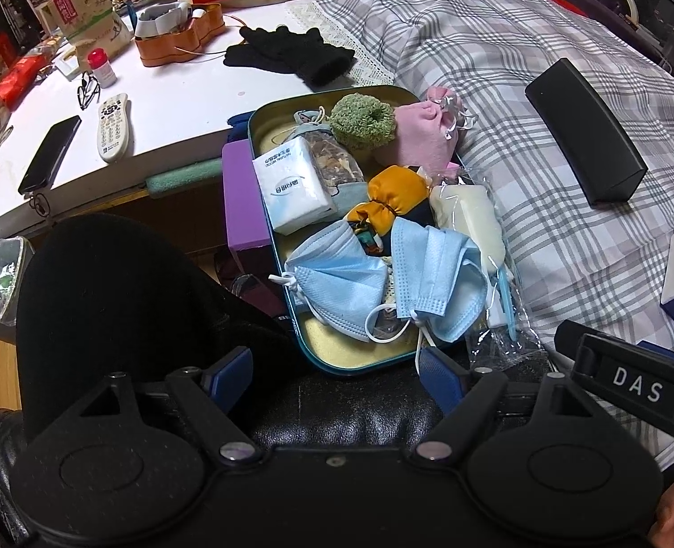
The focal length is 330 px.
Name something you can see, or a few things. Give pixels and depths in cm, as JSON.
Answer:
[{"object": "white tissue pack", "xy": [292, 184], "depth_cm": 26.1}, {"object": "black wedge box", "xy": [587, 131], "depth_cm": 23.3}, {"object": "bagged white sponge brush", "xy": [468, 220], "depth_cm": 25.3}, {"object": "pink pouch", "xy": [424, 131], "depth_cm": 28.4}, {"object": "teal tin tray", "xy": [361, 357], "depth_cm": 25.1}, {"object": "remote", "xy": [115, 126], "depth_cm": 34.6}]

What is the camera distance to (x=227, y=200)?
0.31m

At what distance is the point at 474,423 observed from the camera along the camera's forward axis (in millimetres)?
67

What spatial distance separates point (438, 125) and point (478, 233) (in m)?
0.11

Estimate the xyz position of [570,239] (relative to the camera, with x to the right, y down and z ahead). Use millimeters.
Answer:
(202, -30, 238)

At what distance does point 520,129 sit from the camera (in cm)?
27.9

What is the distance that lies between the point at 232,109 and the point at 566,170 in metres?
0.40

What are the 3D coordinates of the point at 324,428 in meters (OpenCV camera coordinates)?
(-0.008, 0.104, 0.209)

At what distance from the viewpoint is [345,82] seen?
407 millimetres

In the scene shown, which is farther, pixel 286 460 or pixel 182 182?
pixel 182 182

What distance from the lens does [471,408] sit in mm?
73

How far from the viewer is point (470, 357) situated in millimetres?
215

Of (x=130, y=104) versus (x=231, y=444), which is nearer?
(x=231, y=444)

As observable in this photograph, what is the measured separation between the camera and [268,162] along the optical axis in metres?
0.27

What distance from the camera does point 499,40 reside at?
339 mm

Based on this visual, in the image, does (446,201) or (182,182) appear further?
(182,182)

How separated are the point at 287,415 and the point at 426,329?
0.366 feet

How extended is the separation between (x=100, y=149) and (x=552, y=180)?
513 mm
